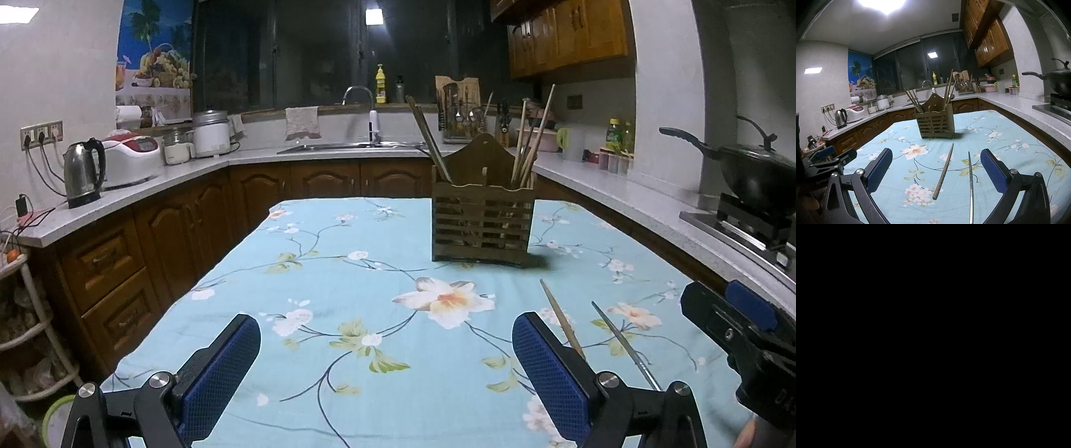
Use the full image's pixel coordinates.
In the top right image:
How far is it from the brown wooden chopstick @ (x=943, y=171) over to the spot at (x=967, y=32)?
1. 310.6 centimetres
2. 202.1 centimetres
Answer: 2
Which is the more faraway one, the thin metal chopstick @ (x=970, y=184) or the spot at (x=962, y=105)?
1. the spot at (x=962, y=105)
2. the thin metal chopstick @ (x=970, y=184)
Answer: 1
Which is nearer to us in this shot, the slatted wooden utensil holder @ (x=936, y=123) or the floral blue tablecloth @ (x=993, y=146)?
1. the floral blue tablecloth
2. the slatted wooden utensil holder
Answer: 1
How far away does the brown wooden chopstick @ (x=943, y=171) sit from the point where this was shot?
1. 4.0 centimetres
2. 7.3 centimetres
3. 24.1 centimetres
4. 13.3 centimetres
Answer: 3
